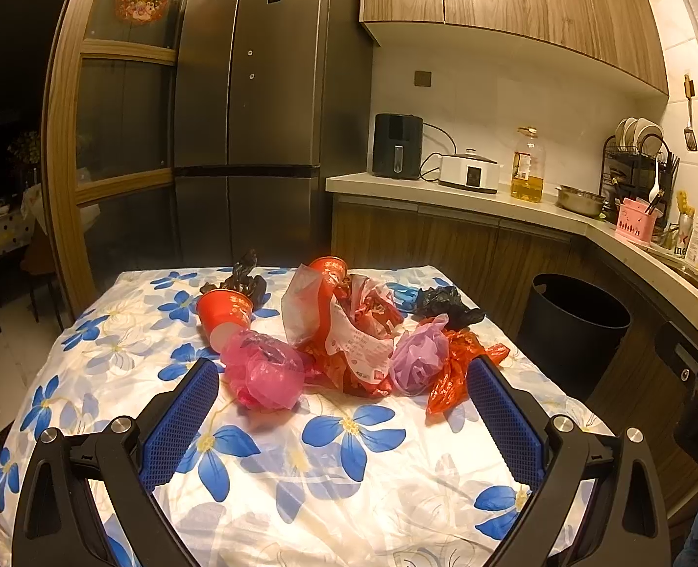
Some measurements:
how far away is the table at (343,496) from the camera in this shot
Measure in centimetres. 21.1 cm
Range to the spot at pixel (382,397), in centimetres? 32.6 cm
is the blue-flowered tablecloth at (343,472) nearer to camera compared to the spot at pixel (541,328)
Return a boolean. true
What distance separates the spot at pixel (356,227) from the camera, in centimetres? 112.3 cm
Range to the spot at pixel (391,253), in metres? 1.118 m
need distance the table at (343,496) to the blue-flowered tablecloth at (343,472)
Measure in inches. 1.0 in
